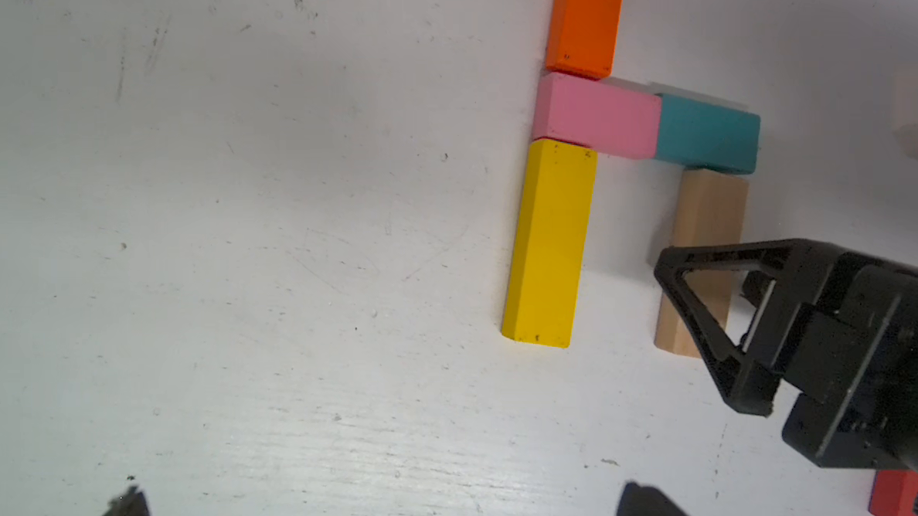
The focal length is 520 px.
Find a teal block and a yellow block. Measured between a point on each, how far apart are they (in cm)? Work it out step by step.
Teal block: at (709, 136), depth ≈ 25.7 cm
Yellow block: at (560, 164), depth ≈ 24.0 cm
Difference across the image ≈ 8.1 cm
Depth difference = 25.7 - 24.0 = 1.7 cm
Distance = sqrt(difference across the image^2 + depth difference^2) = sqrt(8.1^2 + 1.7^2) = 8.3 cm
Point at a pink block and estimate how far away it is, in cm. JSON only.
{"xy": [591, 113], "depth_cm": 24.3}
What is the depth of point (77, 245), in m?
0.211
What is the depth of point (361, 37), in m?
0.234
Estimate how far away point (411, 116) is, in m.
0.239
